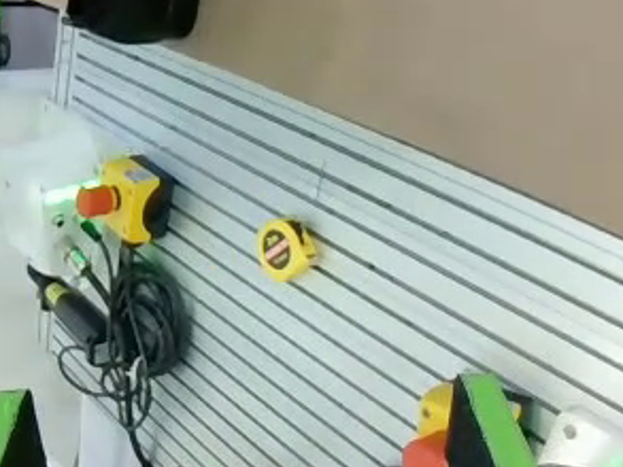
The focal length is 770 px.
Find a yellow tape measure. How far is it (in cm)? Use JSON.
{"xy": [285, 249], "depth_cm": 73.8}
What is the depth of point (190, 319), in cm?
90.3
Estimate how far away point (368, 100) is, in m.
0.487
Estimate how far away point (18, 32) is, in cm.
292.2
